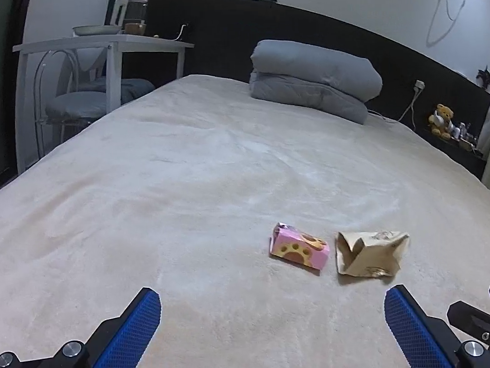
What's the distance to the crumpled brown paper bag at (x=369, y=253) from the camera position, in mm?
284 millimeters
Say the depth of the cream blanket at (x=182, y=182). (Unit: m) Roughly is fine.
0.39 meters
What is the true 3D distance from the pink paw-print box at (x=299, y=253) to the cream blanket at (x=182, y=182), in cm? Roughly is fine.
21 centimeters
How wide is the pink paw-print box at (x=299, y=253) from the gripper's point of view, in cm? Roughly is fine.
3 centimeters
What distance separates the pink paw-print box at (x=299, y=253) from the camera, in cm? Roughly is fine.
29 centimeters
